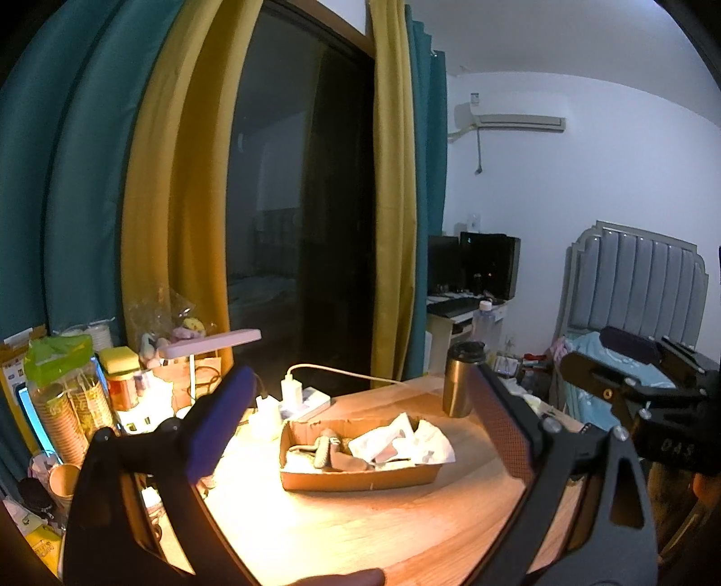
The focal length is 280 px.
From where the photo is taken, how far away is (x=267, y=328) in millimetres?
1014

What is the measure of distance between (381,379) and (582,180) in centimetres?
207.4

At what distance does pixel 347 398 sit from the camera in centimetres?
65.4

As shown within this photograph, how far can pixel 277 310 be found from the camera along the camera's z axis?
41.71 inches

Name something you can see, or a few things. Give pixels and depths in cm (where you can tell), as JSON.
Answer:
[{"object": "steel tumbler", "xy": [460, 381], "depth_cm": 53.4}, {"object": "round wooden table", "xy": [338, 531]}, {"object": "shallow cardboard box", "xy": [361, 479], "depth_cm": 34.8}, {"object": "pink desk lamp", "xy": [211, 340], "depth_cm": 31.6}]

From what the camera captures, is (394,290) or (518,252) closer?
(394,290)

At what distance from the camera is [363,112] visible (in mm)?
1203

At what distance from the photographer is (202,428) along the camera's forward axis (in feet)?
0.224

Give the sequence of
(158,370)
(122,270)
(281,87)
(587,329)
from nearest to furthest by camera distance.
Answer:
(158,370) < (122,270) < (281,87) < (587,329)

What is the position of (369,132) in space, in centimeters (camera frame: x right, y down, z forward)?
(5.8, -78.6, 120.5)

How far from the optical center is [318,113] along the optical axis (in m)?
1.110

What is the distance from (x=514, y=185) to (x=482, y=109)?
0.707 metres

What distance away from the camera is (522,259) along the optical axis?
1885mm

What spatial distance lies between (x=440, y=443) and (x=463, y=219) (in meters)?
2.052

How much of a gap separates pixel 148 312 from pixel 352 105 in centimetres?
133.9

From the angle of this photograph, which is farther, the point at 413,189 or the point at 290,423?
the point at 413,189

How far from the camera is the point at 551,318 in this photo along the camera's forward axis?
1.804m

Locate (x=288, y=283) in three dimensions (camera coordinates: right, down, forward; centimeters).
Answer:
(-28.6, -3.3, 110.6)
